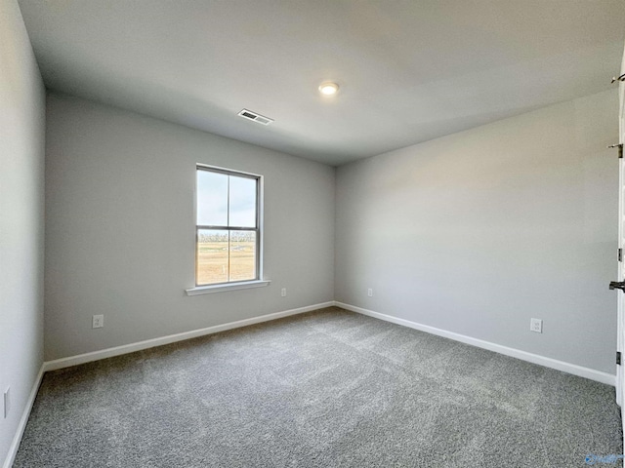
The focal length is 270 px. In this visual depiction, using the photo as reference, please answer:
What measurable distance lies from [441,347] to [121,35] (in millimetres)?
3841

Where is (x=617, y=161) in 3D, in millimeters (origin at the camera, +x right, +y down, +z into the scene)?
(2496, -595, 2234)

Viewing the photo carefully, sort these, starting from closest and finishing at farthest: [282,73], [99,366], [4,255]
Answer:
[4,255]
[282,73]
[99,366]

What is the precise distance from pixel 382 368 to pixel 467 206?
203cm

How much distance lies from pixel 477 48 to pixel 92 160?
3.32 m

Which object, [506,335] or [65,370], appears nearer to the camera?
[65,370]

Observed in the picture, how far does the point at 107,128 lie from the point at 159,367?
2336 millimetres

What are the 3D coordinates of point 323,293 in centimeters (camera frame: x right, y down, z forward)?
(19, 102, 466)

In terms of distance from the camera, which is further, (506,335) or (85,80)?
(506,335)

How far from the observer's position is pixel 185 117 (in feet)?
9.57

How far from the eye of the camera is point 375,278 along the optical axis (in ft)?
13.5

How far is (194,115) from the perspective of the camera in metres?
2.86

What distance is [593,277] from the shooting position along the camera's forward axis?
2.35 m

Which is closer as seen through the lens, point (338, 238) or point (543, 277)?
point (543, 277)

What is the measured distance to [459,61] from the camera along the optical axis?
1950 mm

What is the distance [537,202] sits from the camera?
2.65 metres

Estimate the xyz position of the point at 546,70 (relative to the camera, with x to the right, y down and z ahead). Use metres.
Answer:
(1.74, -1.22, 2.04)

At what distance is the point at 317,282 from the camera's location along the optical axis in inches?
180

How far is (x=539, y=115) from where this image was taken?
2631 millimetres

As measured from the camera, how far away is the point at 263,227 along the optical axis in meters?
3.86

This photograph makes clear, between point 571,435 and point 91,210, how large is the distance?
13.3ft

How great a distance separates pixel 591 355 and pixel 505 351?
0.65 metres

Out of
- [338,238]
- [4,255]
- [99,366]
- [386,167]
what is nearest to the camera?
[4,255]
